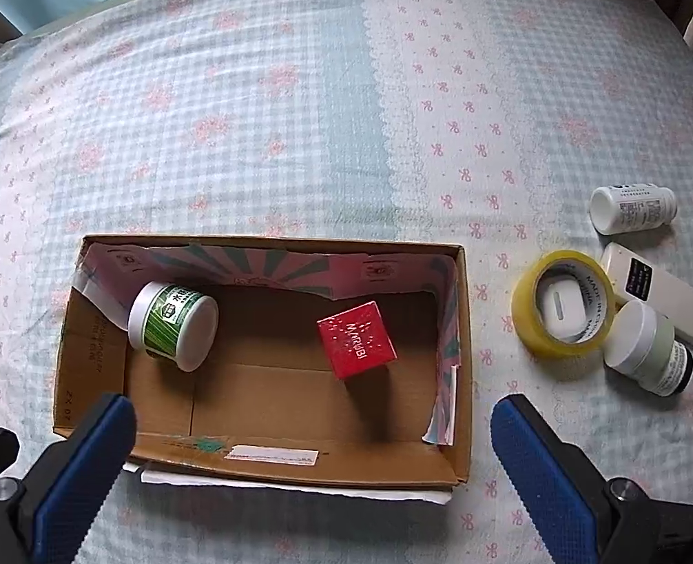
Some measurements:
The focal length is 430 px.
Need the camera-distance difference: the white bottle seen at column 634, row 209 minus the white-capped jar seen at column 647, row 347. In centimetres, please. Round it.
Roughly 5cm
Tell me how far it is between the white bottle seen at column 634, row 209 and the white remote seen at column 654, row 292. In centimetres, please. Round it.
Roughly 9cm
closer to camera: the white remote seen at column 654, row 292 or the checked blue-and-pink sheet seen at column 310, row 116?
The white remote
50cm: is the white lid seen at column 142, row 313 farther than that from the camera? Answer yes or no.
No
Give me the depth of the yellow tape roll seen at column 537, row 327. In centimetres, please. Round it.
Roughly 34cm
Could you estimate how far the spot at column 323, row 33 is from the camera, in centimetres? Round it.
Roughly 49cm
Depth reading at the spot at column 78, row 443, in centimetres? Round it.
Roughly 8cm
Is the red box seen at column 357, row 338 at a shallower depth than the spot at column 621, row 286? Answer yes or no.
Yes
